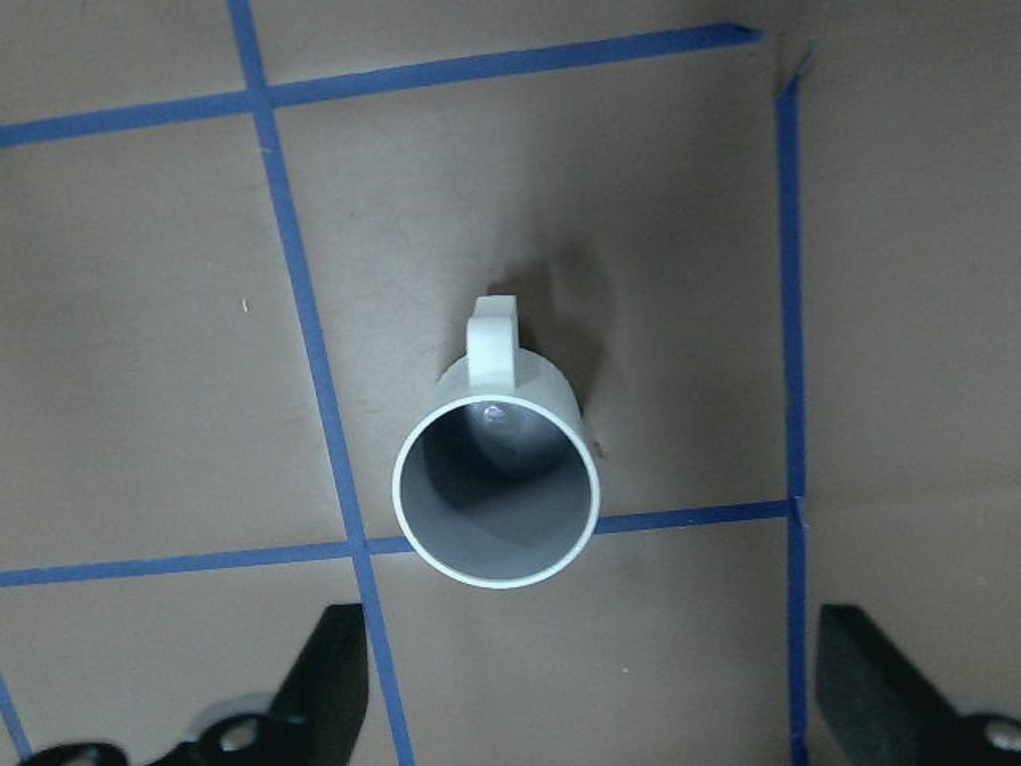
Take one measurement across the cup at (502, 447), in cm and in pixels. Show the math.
Real size ~ 7.8 cm
Opposite edges: (426, 408), (601, 497)
Apparent size = sqrt((601 - 426)**2 + (497 - 408)**2) = 196 px
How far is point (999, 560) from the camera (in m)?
0.410
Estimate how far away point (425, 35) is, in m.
0.330
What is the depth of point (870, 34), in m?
0.326
